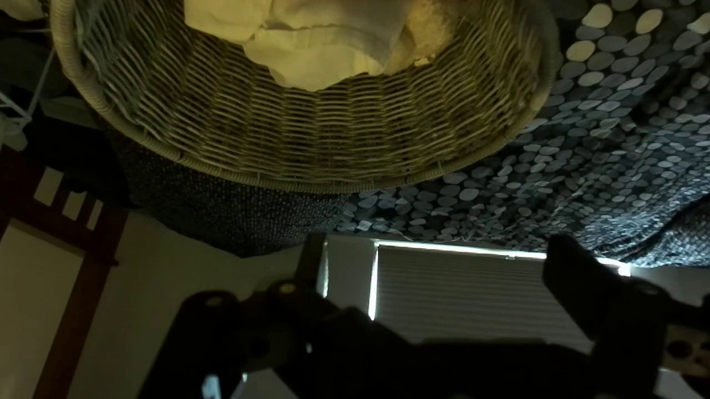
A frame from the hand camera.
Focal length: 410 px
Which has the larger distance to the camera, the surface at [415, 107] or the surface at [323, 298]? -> The surface at [415, 107]
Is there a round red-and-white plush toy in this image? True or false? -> False
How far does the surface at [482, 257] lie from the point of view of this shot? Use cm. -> 127.6 centimetres
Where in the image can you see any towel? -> [322, 47]
